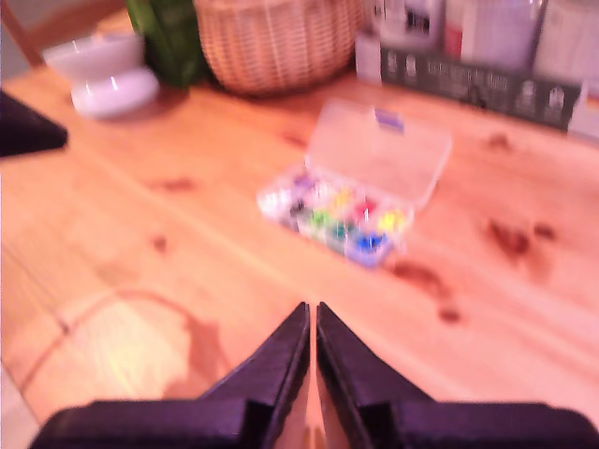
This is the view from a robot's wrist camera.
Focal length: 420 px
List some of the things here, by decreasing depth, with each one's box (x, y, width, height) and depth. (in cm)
white ceramic bowl: [71, 66, 88, 53], 56.8 cm
green container: [126, 0, 84, 88], 56.3 cm
white ceramic bowl: [43, 33, 101, 51], 52.9 cm
wicker basket: [195, 0, 170, 95], 49.3 cm
white canister: [369, 0, 77, 50], 47.2 cm
white canister: [445, 0, 99, 70], 40.5 cm
white canister: [534, 0, 65, 93], 36.3 cm
colorful push pin: [378, 210, 29, 23], 33.6 cm
colorful push pin: [358, 233, 26, 20], 32.2 cm

